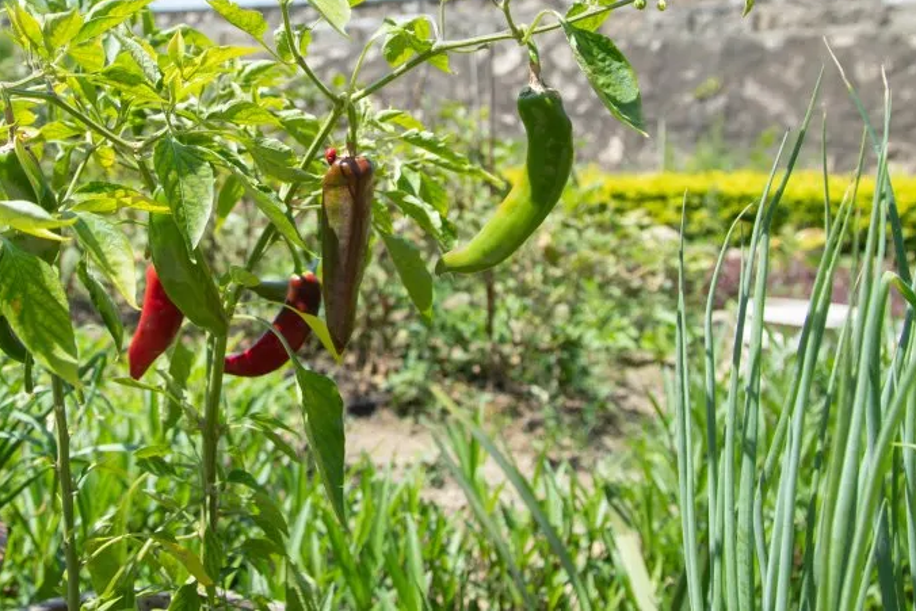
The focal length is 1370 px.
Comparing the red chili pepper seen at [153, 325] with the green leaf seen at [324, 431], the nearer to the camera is the green leaf.
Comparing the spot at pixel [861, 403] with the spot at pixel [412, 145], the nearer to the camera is the spot at pixel [861, 403].
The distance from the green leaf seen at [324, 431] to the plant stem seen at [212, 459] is 10.9 centimetres.
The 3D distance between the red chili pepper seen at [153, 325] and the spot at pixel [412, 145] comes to 18.6 centimetres.
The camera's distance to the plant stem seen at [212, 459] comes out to 78.3 centimetres.
